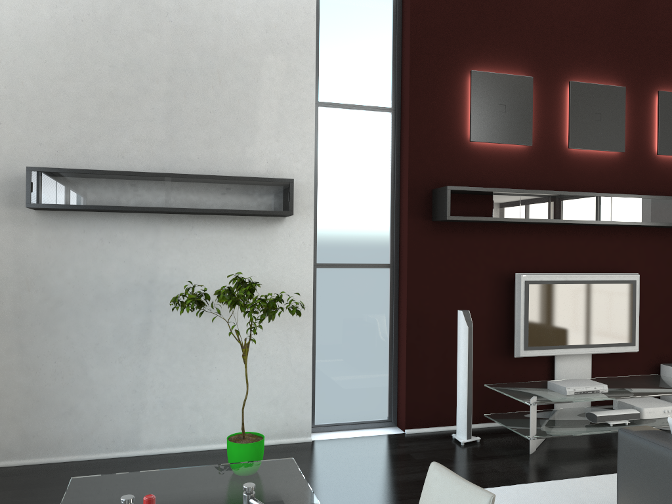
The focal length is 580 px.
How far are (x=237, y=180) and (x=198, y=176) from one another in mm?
305

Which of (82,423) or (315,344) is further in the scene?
(315,344)

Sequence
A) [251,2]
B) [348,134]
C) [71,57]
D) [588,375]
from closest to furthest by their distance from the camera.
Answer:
[71,57], [251,2], [348,134], [588,375]

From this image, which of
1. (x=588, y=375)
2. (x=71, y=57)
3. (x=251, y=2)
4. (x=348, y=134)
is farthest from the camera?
(x=588, y=375)

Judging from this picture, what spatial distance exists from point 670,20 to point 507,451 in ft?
16.0

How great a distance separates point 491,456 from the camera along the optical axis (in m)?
4.83

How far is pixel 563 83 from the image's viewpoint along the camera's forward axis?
588 centimetres

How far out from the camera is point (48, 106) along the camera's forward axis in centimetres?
457

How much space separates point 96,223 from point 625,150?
5.17 meters

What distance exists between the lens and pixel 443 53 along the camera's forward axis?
551 cm

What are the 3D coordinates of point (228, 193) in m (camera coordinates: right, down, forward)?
(-0.87, -0.47, 4.66)

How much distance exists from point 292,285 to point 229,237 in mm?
689

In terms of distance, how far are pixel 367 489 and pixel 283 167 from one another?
8.85ft

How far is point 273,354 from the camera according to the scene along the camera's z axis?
5077 millimetres

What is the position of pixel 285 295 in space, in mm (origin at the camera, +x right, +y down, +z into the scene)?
(-446, 383, 5103)

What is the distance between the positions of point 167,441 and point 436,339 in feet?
8.37

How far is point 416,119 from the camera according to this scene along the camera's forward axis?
5.44 meters

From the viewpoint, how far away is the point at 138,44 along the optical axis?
476 cm

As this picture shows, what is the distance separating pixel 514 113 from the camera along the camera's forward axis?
18.6ft

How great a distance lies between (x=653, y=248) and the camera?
6207mm

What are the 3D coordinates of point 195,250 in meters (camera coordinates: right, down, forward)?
(-1.18, -0.01, 4.89)

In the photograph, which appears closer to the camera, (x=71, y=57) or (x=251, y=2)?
(x=71, y=57)

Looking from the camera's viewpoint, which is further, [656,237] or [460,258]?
[656,237]
